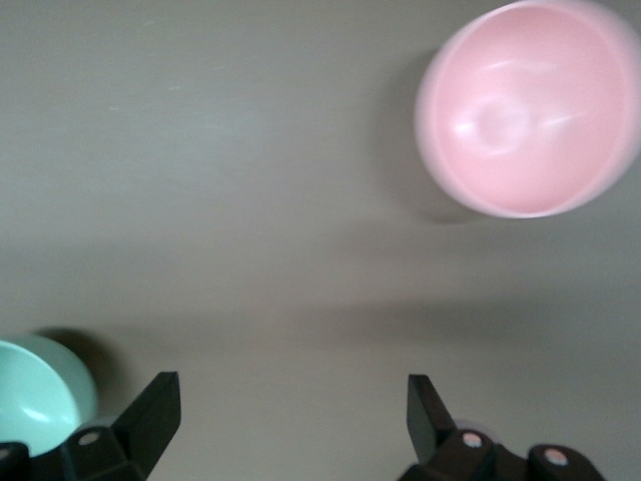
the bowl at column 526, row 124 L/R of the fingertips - right
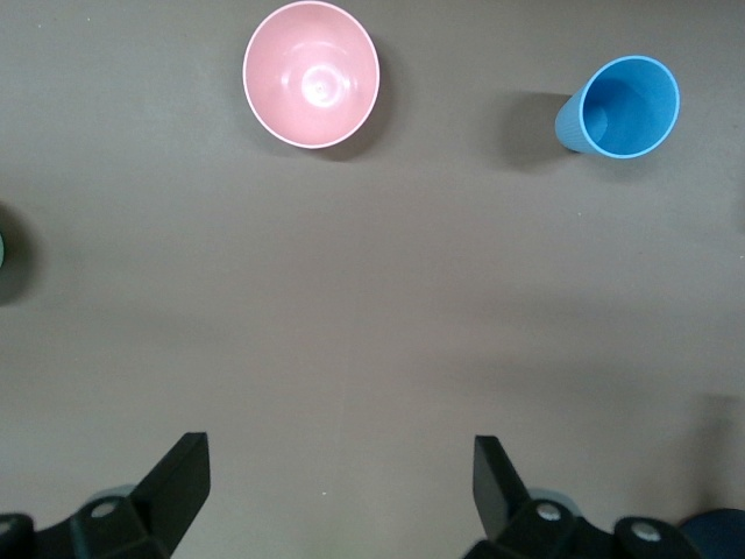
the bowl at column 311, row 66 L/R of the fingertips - left
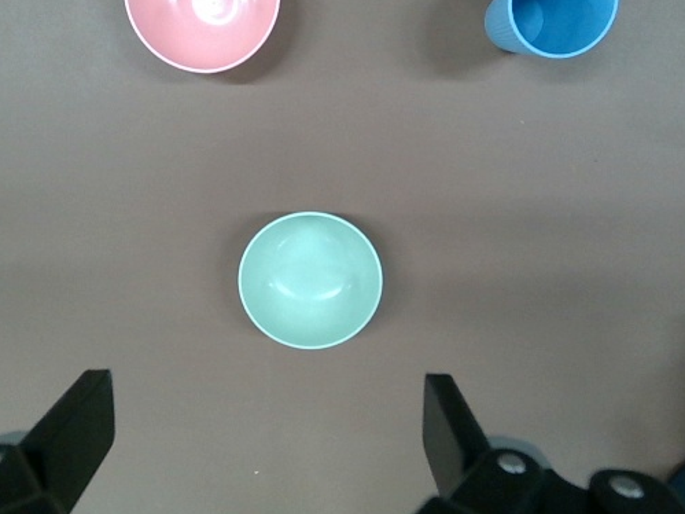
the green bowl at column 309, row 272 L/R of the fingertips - right
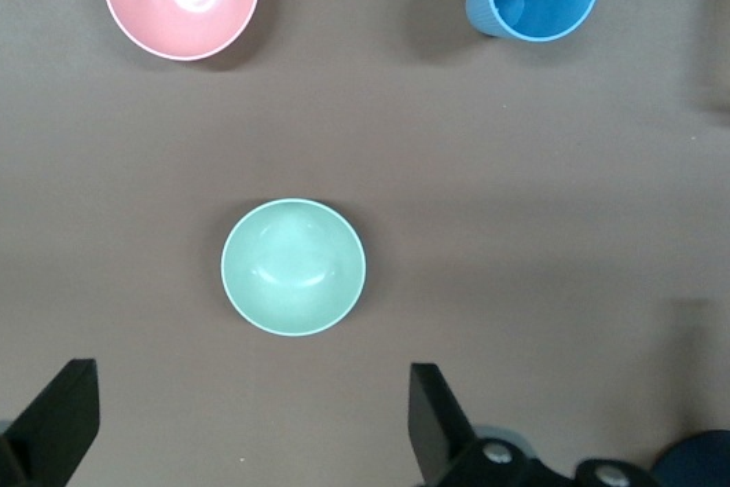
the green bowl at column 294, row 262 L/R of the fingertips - right
